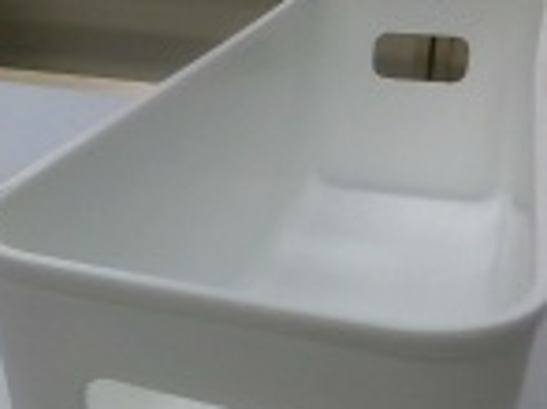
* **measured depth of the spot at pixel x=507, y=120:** 14.5in
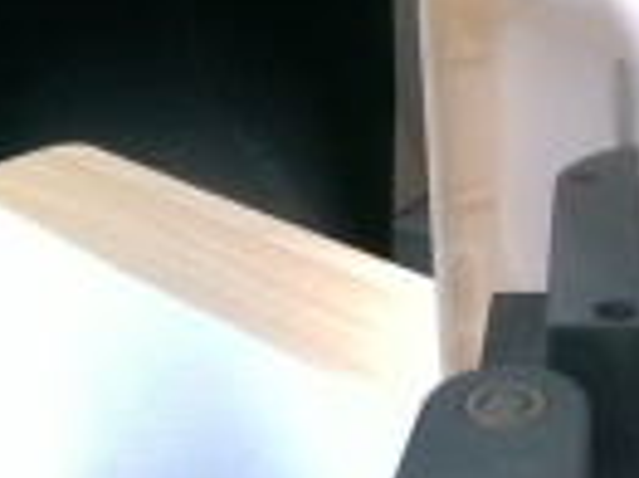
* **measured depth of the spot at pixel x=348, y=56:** 58.1in
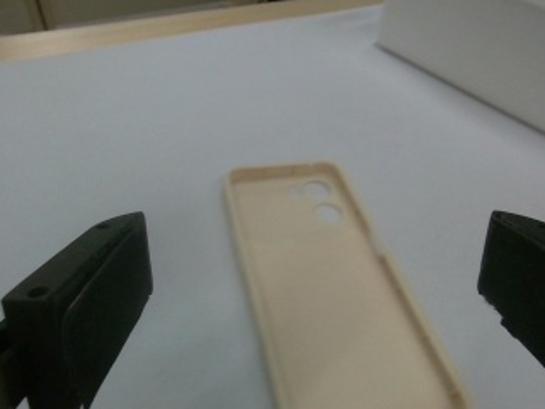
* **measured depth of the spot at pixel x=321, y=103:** 12.9in
